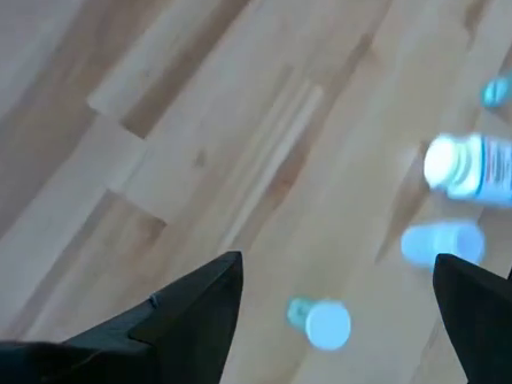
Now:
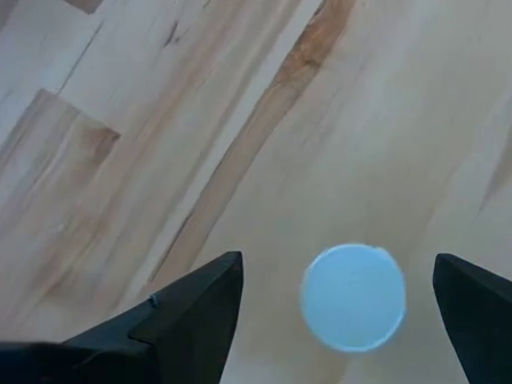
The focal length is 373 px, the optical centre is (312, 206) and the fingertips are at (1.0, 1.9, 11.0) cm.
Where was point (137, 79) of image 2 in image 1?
[176, 188]
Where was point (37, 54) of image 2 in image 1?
[104, 164]
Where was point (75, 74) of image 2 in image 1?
[133, 180]
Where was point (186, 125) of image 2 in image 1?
[210, 220]
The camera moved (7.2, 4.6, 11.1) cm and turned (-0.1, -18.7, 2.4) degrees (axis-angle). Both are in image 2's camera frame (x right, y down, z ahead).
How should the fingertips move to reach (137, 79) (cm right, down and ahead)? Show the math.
Match in image 1: (176, 188)
Lens distortion: small
Corrected for the turn = (176, 188) rotated by (0.1, 18.7, -2.4) degrees = (303, 191)
Parallax in x = 303 - 137 = 166 px
Pixels from centre = 303 - 312 = -9 px
Depth = (focal length * move right - pixels from centre * move ahead) / parallax = (373 * 7.2 - (-9) * 11.1) / 166 = (2685.6 - (-99.9)) / 166 = 2785.5 / 166 = 16.8 cm
Right of the camera = (x - centre x) * depth / focal length = (137 - 312) * 16.8 / 373 = -7.9 cm
Down from the camera = (y - centre y) * depth / focal length = (79 - 206) * 16.8 / 373 = -5.7 cm
Offset = (right, down, depth) - fingertips = (-7.9, -5.7, 16.8) - (1.0, 1.9, 11.0) = (-8.9, -7.6, 5.8) cm
Would closing now pinch that exact spot? no
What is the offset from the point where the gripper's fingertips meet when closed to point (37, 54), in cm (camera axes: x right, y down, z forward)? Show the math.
Match in image 1: (104, 164)
Lens distortion: small
Corrected for the turn = (104, 164) rotated by (0.1, 18.7, -2.4) degrees = (242, 173)
Parallax in x = 242 - 37 = 205 px
Pixels from centre = 242 - 312 = -70 px
Depth = (focal length * move right - pixels from centre * move ahead) / parallax = (373 * 7.2 - (-70) * 11.1) / 205 = (2685.6 - (-777)) / 205 = 3462.6 / 205 = 16.9 cm
Right of the camera ≈ -12.6 cm
Down from the camera ≈ -7.0 cm
Offset = (right, down, depth) - fingertips = (-12.6, -7.0, 16.9) - (1.0, 1.9, 11.0) = (-13.6, -8.9, 5.9) cm
Would closing now pinch that exact spot? no
